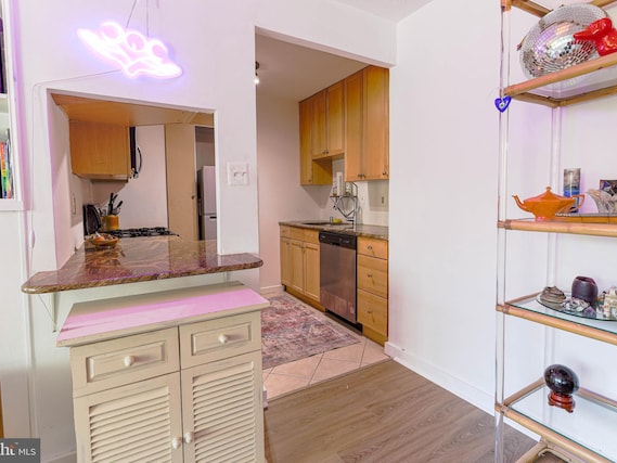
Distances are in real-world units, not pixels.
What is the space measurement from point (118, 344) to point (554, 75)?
181 centimetres

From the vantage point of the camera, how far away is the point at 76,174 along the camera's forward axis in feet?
6.51

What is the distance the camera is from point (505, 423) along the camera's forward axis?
181 centimetres

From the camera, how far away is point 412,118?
2.32m

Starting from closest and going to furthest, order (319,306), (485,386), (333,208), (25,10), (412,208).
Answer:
(25,10) < (485,386) < (412,208) < (319,306) < (333,208)

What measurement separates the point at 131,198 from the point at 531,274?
273 centimetres

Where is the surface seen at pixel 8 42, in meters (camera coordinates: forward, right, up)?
(1.26, -1.17, 0.74)

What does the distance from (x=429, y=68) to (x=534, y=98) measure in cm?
93

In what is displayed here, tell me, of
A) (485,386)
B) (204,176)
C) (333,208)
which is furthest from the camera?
(333,208)

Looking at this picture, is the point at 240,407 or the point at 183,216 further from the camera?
the point at 183,216

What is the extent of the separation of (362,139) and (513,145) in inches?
61.8

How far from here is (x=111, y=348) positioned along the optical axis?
3.63 feet

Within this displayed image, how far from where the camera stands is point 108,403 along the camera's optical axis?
112 centimetres

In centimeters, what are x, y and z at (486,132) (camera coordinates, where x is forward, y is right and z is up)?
(183, 103, 57)

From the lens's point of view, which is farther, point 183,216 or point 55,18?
point 183,216

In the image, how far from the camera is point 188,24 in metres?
1.60

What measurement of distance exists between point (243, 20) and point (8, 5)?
38.6 inches

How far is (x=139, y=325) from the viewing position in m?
1.14

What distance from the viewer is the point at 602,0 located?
127 cm

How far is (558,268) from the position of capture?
5.09 feet

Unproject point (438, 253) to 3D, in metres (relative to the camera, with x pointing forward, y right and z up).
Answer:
(2.17, 0.89, -0.15)

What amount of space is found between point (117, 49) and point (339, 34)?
133cm

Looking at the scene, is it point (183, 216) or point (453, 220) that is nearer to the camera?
point (453, 220)
